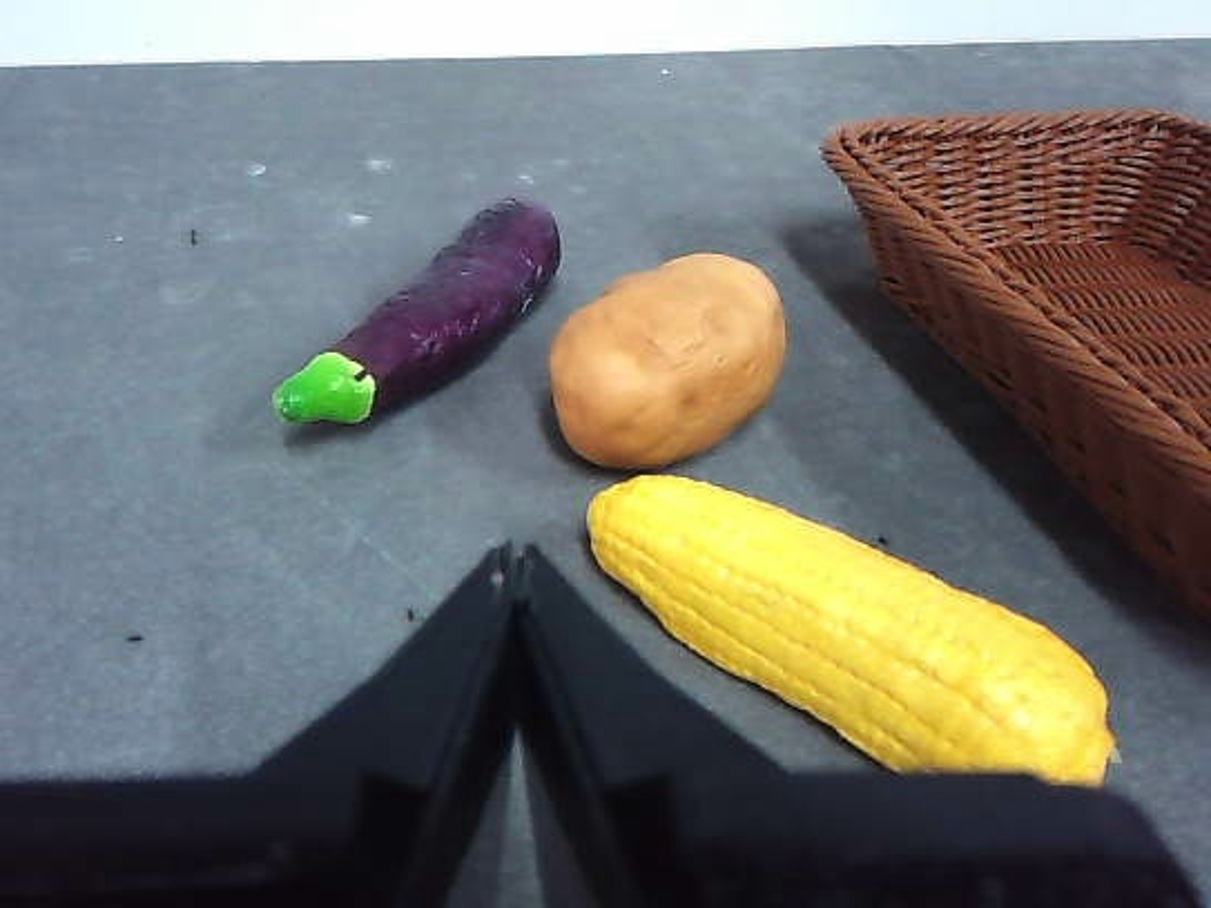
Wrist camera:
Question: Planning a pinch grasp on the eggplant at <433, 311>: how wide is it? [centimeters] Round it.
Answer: 4

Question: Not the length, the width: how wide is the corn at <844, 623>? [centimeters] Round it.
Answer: 4

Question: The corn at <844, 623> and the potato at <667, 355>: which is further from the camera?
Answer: potato

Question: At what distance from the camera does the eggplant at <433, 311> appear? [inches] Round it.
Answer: 14

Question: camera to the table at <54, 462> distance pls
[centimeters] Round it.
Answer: 33

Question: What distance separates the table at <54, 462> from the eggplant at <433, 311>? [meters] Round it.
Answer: 0.13

